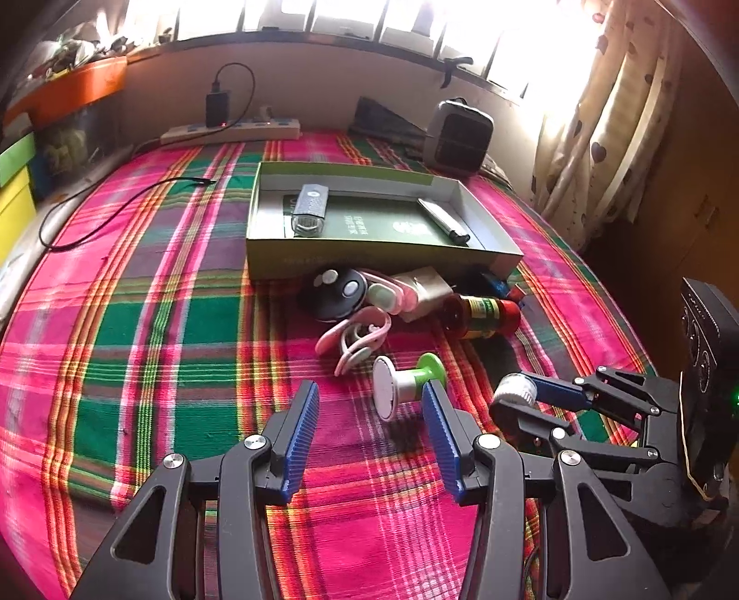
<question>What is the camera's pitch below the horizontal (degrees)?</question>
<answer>45</answer>
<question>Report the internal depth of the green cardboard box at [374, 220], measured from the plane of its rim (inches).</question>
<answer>1.3</answer>
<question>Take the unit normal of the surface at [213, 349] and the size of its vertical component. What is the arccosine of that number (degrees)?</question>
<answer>0</answer>
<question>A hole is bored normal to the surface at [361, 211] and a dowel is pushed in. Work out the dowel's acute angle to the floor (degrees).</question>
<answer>89</answer>
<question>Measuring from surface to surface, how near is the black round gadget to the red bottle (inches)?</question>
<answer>2.3</answer>
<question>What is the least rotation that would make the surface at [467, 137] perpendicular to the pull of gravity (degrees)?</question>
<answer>85</answer>
